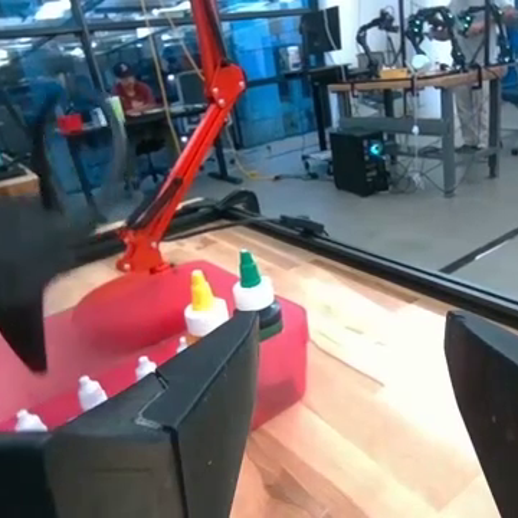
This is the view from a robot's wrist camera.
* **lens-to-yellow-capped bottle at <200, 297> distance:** 0.30 meters
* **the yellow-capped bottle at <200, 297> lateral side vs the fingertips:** Left
